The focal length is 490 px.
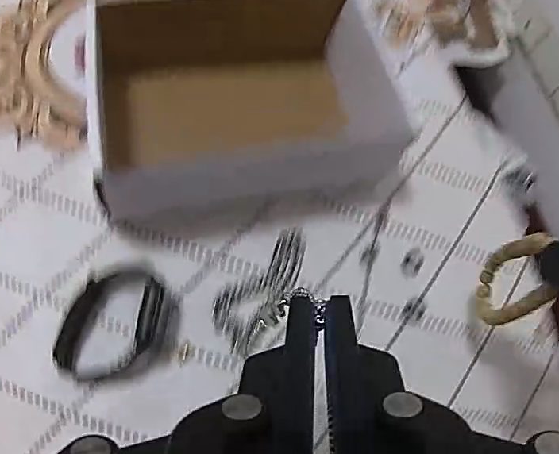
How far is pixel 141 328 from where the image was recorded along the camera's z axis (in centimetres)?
23.5

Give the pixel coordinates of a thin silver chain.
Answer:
[286, 259]

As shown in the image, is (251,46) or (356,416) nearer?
(356,416)

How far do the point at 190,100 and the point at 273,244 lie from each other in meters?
0.11

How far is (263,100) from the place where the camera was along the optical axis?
33.4cm

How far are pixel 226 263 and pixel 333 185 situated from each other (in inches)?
3.42

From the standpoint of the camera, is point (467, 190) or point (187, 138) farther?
point (467, 190)

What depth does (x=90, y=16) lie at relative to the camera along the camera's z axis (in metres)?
0.25

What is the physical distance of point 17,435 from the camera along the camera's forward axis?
22.5cm

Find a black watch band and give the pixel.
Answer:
(113, 333)

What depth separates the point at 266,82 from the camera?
340mm

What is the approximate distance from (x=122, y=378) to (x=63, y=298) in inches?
2.24

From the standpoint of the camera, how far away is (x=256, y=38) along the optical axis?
32.5cm

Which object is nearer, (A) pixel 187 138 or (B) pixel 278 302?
(B) pixel 278 302

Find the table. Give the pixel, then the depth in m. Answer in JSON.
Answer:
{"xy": [507, 285], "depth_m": 0.328}

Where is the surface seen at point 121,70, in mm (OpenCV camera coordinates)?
(-112, -107, 314)

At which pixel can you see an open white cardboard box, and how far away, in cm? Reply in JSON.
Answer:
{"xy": [221, 87], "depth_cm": 33.0}

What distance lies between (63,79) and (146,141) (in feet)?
0.27

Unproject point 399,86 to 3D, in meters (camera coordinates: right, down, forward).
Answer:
(0.073, -0.084, 0.280)

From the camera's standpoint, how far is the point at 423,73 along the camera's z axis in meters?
0.38

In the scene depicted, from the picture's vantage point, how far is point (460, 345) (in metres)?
0.30
